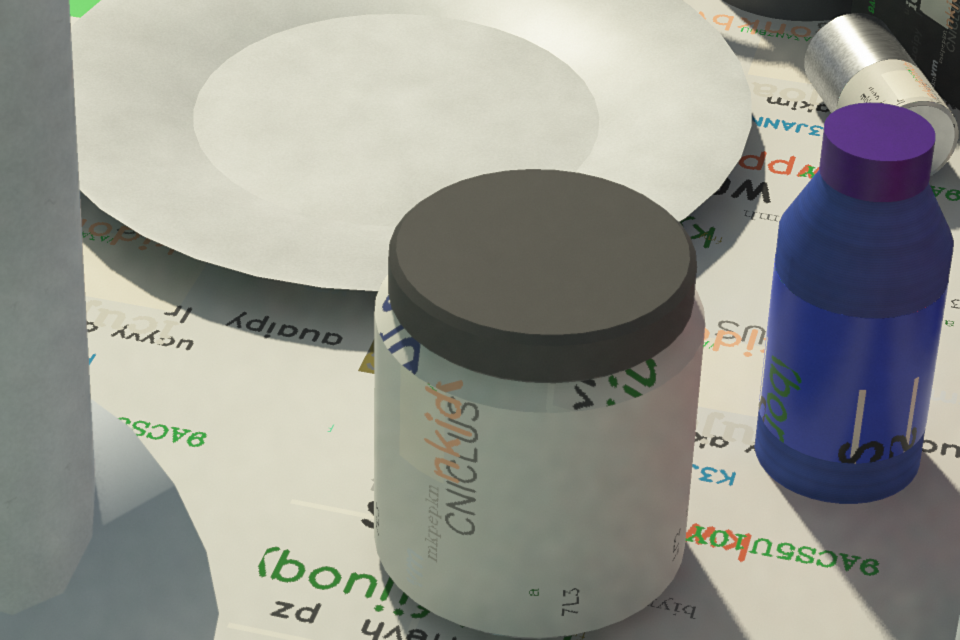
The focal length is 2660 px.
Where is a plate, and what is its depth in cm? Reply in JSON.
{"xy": [384, 116], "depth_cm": 91.9}
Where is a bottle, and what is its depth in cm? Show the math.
Position in the image: (856, 312)
Opposite edges: (828, 501), (885, 103)
Apparent size = sqrt((885 - 828)**2 + (501 - 103)**2) = 402 px
Actual size ~ 11.7 cm
Distance = focal length * actual size / apparent size = 2660 * 11.7 / 402 = 77.4 cm
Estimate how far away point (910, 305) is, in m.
0.723
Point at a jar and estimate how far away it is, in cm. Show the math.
Position in the image: (535, 402)
Opposite edges: (374, 404), (697, 404)
Apparent size = 697 - 374 = 323 px
Actual size ~ 8.4 cm
Distance = focal length * actual size / apparent size = 2660 * 8.4 / 323 = 69.2 cm
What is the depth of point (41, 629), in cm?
50.6
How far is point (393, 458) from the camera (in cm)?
69.6
